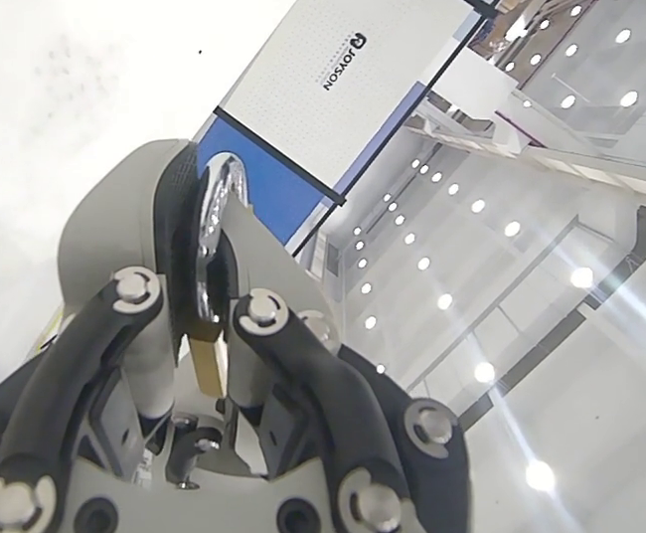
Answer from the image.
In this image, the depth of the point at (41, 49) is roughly 0.2 m.
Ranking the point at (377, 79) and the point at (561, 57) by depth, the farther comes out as the point at (561, 57).
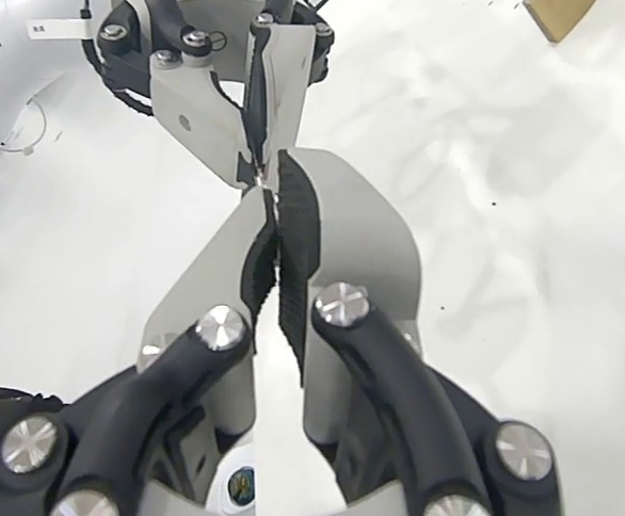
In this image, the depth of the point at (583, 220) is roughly 0.2 m.
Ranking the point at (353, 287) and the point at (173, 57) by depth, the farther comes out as the point at (173, 57).
